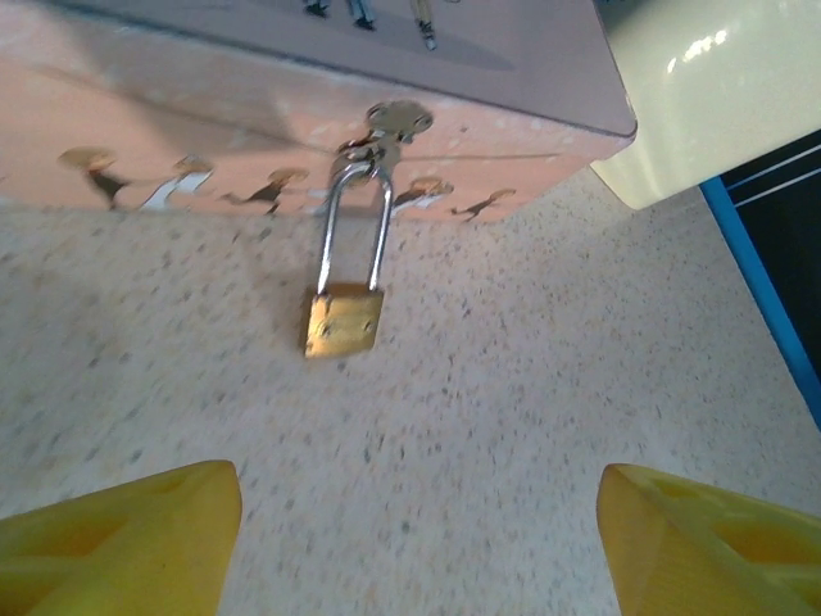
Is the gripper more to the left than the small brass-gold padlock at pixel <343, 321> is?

no

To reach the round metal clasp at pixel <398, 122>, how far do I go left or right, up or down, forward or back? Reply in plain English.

Approximately 0.7 cm to the left, 5.4 cm up and 9.2 cm forward.

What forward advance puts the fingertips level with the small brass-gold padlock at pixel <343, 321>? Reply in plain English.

Around 9.5 cm to go.

